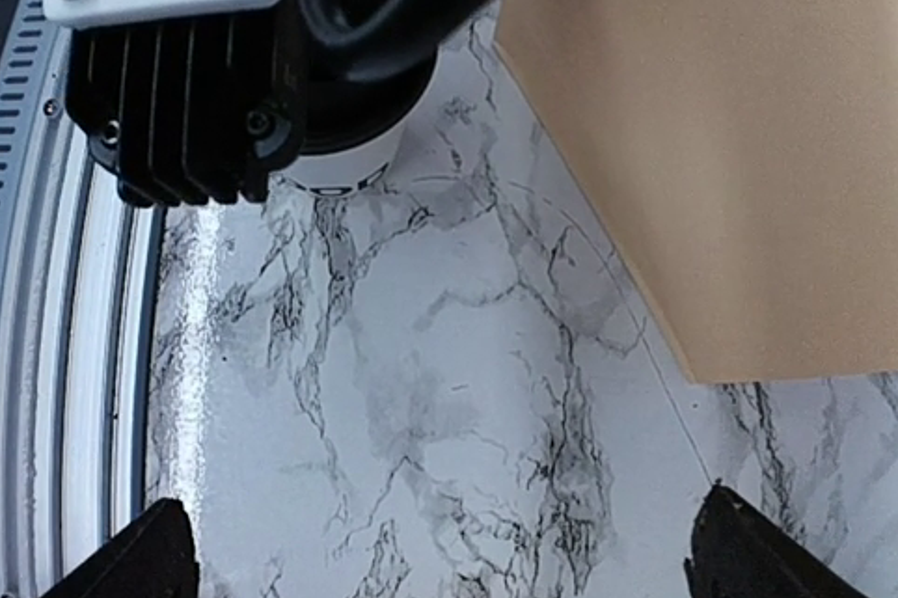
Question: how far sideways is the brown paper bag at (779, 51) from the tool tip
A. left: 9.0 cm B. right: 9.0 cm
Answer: B

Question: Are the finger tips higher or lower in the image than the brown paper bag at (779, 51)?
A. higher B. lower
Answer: B

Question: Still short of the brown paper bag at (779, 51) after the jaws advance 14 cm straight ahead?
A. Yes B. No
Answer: B

